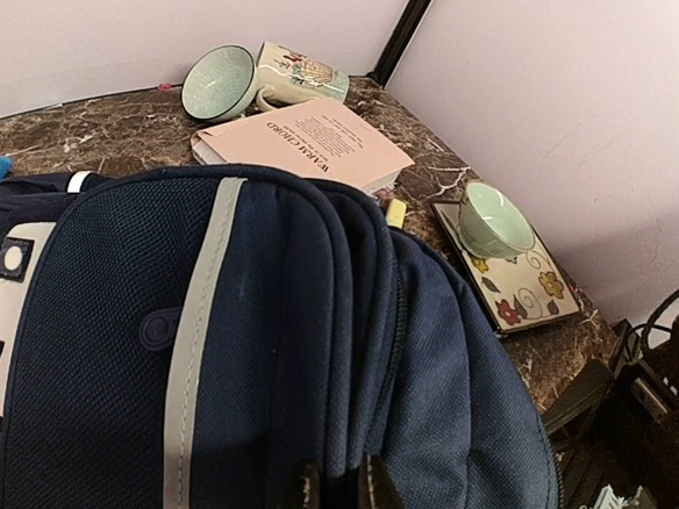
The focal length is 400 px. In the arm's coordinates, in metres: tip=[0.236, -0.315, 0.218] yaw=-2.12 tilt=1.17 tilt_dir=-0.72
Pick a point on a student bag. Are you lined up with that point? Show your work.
Student bag: at (317, 330)
Going straight down, the gripper lands at: (340, 473)
Gap right in the picture ≈ -0.012 m
Gap up in the picture ≈ 0.030 m
Picture right, in the arm's axes = (cos(yaw), sin(yaw)) = (cos(-2.12), sin(-2.12)) = (-0.522, -0.853)
Picture up, in the arm's axes = (-sin(yaw), cos(yaw)) = (0.853, -0.522)
Move = gap right × picture right + gap up × picture up = -0.012 × (-0.522, -0.853) + 0.030 × (0.853, -0.522) = (0.032, -0.005) m
New position = tip + move = (0.236, -0.315) + (0.032, -0.005) = (0.268, -0.320) m
Length of the move = √(0.032² + (-0.005)²) = 0.032 m
Lined up (within 0.02 m)? 0.032 ≥ 0.02, so no
